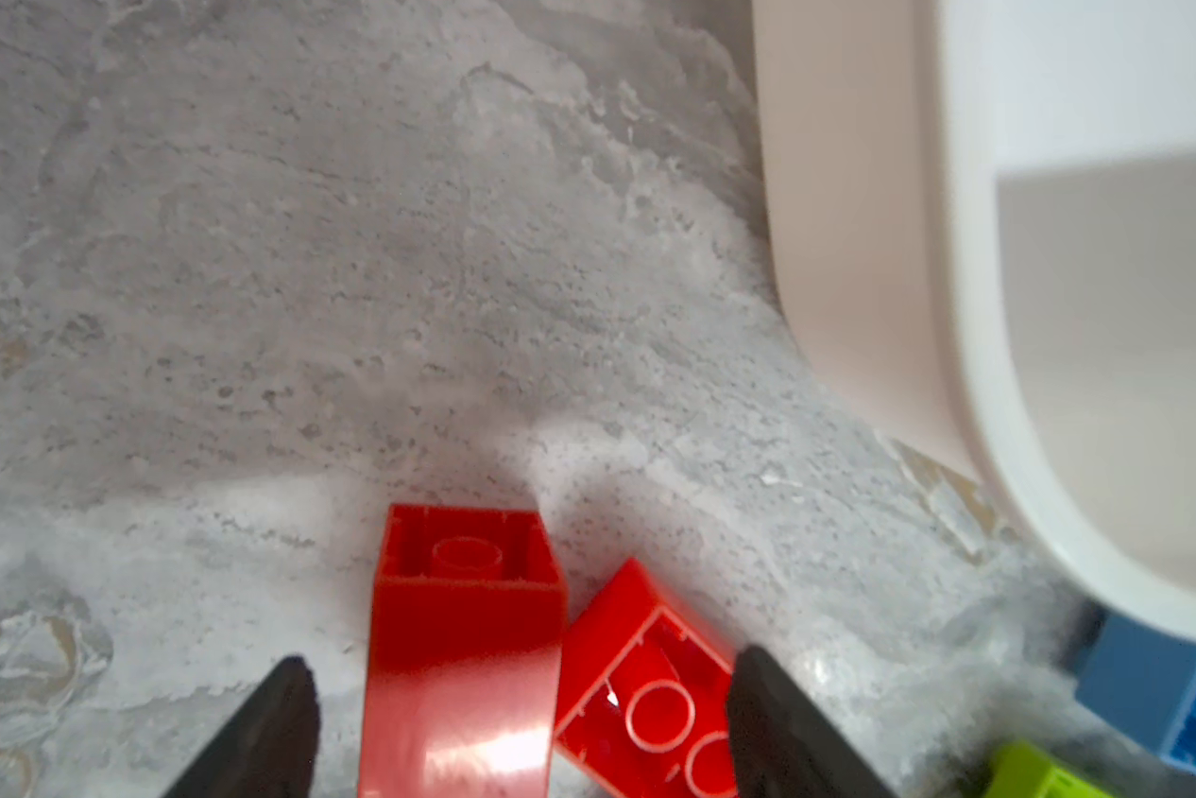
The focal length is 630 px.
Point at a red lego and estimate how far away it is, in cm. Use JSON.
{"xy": [473, 600], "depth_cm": 10.3}
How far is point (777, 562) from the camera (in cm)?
14.3
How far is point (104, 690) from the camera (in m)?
0.13
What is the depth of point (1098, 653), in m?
0.15
